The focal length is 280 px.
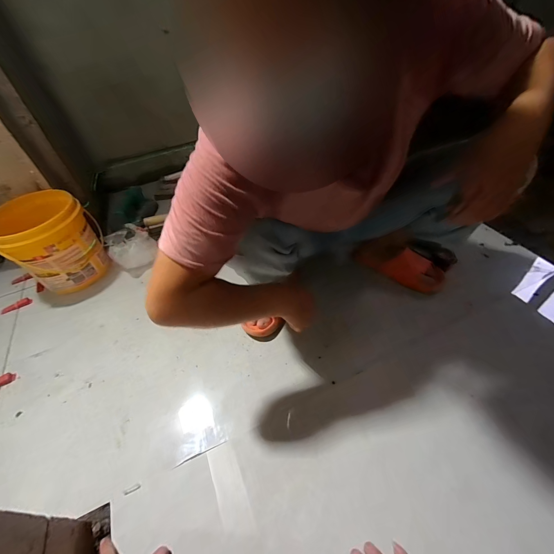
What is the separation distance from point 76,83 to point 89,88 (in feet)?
0.138

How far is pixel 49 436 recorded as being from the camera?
0.620 metres

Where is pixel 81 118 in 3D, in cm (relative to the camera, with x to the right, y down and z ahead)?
(-75.0, -60.7, 110.8)

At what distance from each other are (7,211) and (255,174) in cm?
83.2

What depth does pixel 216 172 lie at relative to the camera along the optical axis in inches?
14.61

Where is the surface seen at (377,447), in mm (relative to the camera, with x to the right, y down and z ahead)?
(203, 345, 558)

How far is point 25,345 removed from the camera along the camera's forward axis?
0.783 m

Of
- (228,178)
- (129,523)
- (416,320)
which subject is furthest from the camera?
(416,320)

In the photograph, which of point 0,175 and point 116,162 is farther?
point 116,162

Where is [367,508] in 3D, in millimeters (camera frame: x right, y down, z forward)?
(163, 417, 496)

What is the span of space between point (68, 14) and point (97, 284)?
87.1 centimetres

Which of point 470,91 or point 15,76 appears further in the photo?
point 15,76

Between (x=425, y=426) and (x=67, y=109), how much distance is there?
1.507 meters

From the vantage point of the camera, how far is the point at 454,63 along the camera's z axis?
0.380 meters

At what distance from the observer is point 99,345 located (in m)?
0.762

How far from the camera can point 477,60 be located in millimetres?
381

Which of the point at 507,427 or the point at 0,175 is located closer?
the point at 507,427

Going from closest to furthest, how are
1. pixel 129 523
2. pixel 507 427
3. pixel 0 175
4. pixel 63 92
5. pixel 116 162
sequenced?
pixel 129 523
pixel 507 427
pixel 0 175
pixel 63 92
pixel 116 162

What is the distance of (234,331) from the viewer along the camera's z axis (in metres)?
0.741

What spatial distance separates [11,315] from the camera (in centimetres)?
90.8

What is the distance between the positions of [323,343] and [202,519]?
1.381ft

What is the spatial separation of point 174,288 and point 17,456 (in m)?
0.563

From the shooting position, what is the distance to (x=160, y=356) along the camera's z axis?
72.7 centimetres
